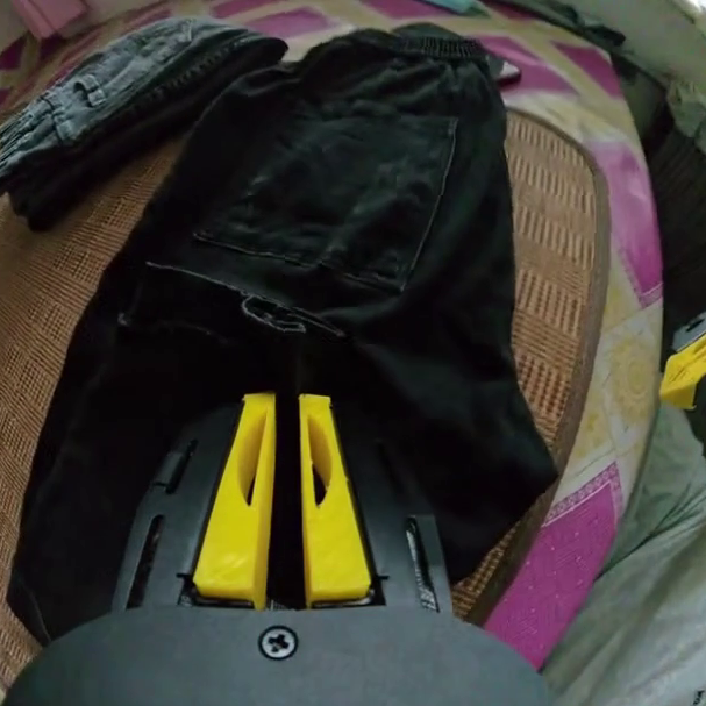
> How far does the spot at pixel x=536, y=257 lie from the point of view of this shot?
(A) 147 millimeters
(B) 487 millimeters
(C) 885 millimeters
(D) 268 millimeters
D
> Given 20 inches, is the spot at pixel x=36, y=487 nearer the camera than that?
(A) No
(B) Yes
B
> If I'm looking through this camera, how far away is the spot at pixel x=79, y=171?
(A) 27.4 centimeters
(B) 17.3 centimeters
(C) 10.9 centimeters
A
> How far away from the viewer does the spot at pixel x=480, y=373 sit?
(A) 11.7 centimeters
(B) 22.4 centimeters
B
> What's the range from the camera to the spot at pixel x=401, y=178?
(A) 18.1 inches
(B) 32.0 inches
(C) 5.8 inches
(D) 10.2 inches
D
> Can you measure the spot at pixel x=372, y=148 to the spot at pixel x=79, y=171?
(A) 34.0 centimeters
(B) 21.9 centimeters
A
